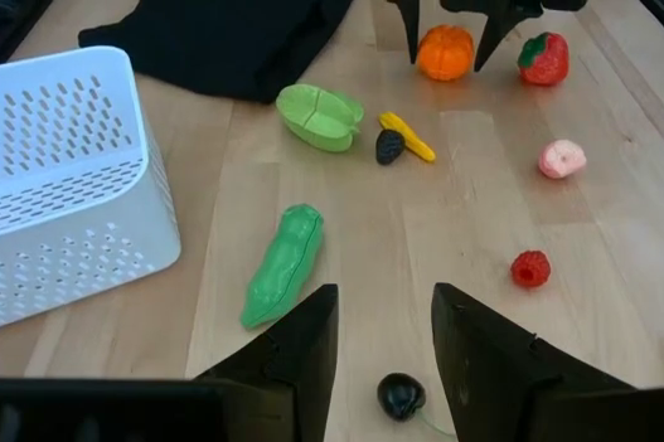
Does the small dark berry measure wider than 0.04 meters across? No
depth from camera for the small dark berry
(Unit: m) Tell me briefly. 0.208 meters from the camera.
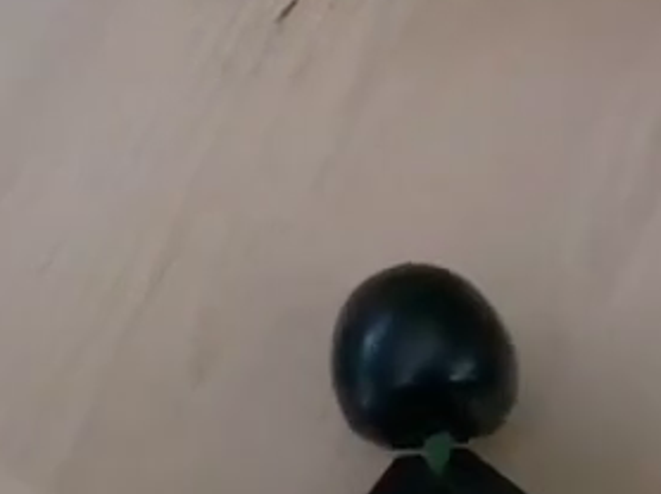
depth from camera for the dark round fruit
(Unit: m) Tell me briefly. 0.093 meters from the camera.
